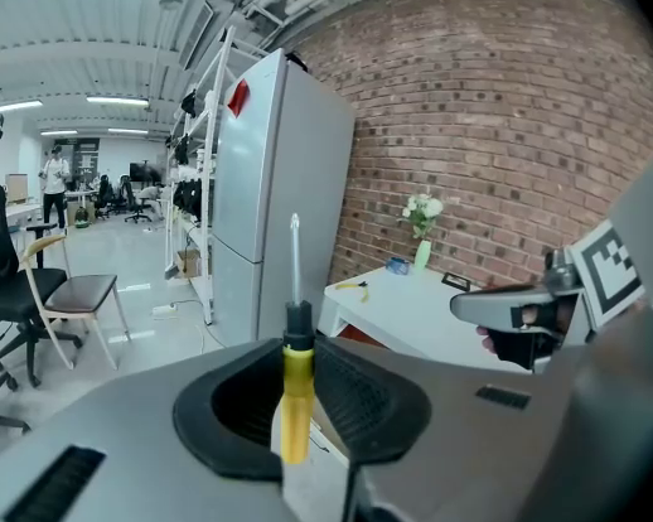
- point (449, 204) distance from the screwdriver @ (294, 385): 92.7 cm.
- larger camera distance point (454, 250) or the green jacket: Green jacket not found.
